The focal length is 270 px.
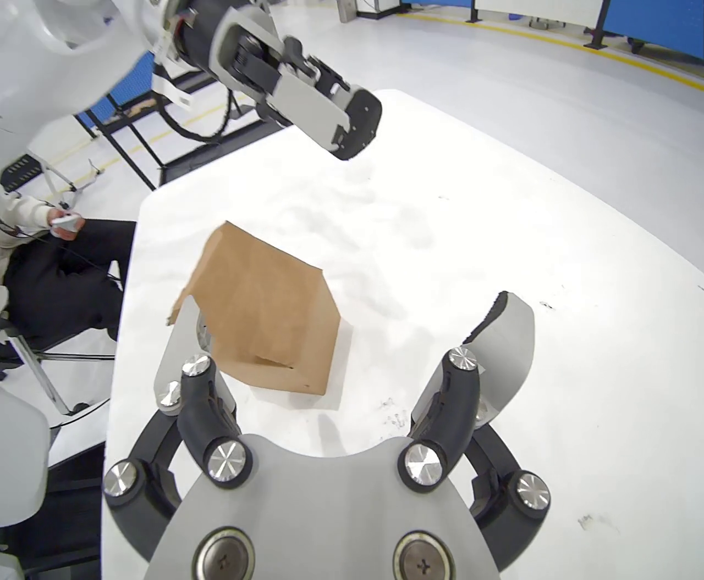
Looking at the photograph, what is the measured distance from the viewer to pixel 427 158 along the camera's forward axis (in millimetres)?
386

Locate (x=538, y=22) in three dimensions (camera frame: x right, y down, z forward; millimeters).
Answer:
(2053, -2617, 2232)

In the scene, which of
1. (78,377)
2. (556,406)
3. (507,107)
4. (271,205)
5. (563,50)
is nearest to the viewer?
(556,406)

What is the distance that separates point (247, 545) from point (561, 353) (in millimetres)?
255

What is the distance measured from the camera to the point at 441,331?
238 millimetres

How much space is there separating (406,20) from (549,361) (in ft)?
14.580

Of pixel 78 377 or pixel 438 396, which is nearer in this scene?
pixel 438 396

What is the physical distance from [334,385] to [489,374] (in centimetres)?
18.1

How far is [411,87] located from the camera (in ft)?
6.717

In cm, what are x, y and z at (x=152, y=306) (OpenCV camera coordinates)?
(-24.5, 2.9, 35.6)

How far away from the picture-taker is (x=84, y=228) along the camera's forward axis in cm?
72.9

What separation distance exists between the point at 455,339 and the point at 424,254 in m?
0.102

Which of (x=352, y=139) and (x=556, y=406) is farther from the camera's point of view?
(x=352, y=139)

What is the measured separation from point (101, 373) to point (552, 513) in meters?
1.509

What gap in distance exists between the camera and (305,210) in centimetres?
38.7

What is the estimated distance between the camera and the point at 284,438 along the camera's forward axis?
8.75 inches

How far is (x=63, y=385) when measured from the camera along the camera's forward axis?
3.679 ft

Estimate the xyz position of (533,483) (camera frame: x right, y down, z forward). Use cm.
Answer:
(5.2, 5.1, 6.3)

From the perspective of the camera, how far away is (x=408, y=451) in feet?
0.183

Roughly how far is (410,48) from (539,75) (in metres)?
1.388

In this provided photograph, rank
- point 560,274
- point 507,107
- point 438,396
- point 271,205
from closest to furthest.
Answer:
1. point 438,396
2. point 560,274
3. point 271,205
4. point 507,107

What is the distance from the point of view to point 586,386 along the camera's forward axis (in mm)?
184

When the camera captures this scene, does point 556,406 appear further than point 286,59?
Yes
